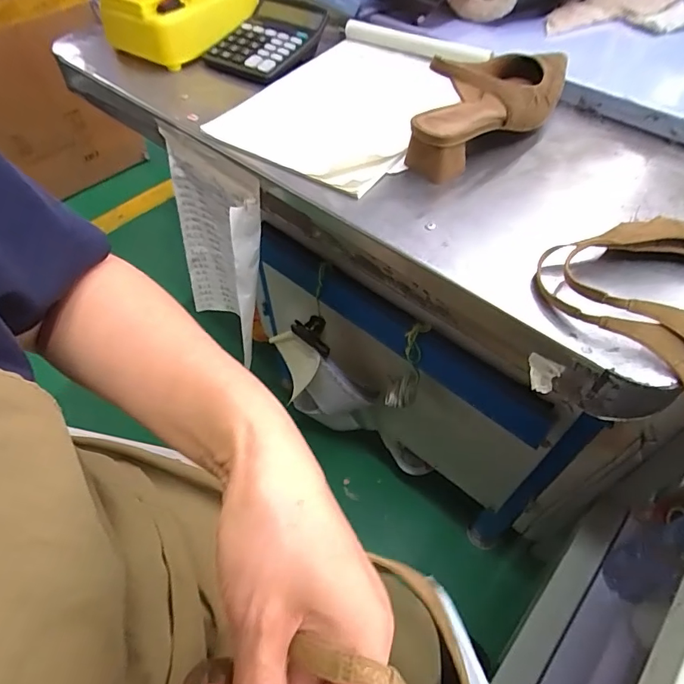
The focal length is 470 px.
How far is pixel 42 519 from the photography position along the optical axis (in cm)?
18.7

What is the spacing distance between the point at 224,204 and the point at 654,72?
0.69 metres

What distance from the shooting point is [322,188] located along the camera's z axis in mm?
462

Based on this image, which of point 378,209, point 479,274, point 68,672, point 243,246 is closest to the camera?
point 68,672

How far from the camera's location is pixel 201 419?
0.21 meters

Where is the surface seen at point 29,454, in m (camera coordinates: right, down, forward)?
(-0.124, 0.045, 0.186)

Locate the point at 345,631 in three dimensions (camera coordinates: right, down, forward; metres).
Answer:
(0.001, 0.105, 0.170)

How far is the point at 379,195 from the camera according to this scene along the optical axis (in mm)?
469

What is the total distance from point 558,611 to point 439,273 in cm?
50.0

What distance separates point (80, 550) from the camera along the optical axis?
0.668 feet

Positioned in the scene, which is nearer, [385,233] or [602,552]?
[385,233]

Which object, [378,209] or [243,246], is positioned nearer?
[378,209]

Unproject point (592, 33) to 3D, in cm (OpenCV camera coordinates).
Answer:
(33.9, -41.8, 63.4)

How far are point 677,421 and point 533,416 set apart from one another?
13.9cm

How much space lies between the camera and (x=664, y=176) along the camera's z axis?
464mm

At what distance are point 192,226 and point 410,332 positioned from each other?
343 millimetres

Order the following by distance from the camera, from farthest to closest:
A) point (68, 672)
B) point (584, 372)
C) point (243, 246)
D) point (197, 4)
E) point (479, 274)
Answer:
point (197, 4) > point (243, 246) > point (479, 274) > point (584, 372) > point (68, 672)

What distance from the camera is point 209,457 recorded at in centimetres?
21.3

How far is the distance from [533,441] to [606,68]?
56.3 cm

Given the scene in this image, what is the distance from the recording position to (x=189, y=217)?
25.81 inches

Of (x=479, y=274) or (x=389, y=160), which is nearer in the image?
(x=479, y=274)

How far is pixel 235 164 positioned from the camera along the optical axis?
0.51 m

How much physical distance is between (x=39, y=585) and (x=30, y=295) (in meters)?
0.13
